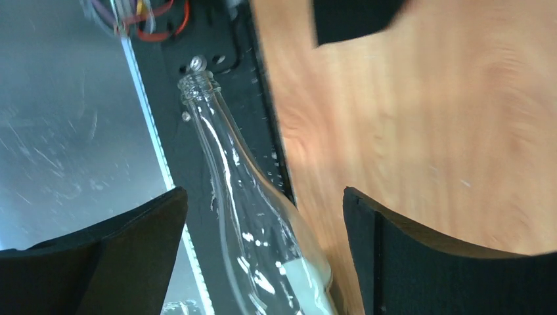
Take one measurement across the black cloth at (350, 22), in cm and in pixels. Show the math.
Actual size ≈ 5.5 cm
Endpoints: (314, 22), (390, 22)
Size in the image = 390 - 314 = 76 px
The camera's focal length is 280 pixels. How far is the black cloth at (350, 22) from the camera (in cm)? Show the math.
Distance from the camera = focal length * actual size / size in the image = 280 * 5.5 / 76 = 20.3 cm
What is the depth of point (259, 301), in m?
0.295
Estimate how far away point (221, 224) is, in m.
0.289
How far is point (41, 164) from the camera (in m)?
0.348
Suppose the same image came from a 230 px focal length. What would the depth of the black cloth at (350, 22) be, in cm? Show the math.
Distance from the camera = focal length * actual size / size in the image = 230 * 5.5 / 76 = 16.6 cm
